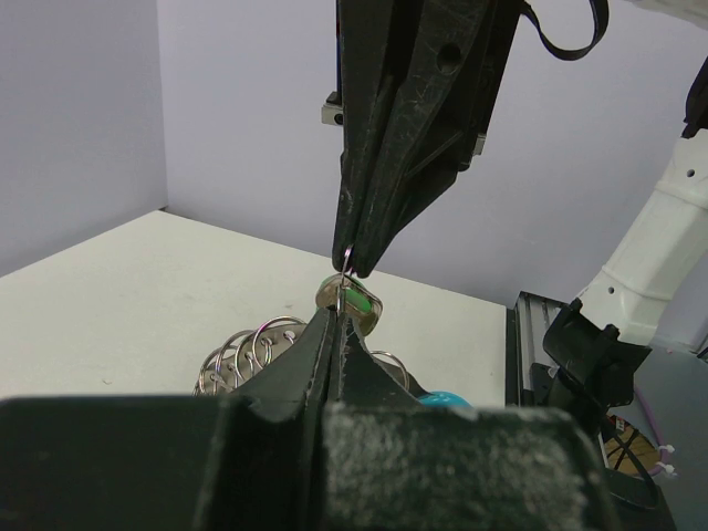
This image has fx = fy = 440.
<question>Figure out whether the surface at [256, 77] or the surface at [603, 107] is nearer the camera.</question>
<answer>surface at [603, 107]</answer>
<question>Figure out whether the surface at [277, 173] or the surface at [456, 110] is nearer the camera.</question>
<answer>surface at [456, 110]</answer>
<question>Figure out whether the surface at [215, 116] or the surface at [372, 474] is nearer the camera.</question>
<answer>surface at [372, 474]</answer>
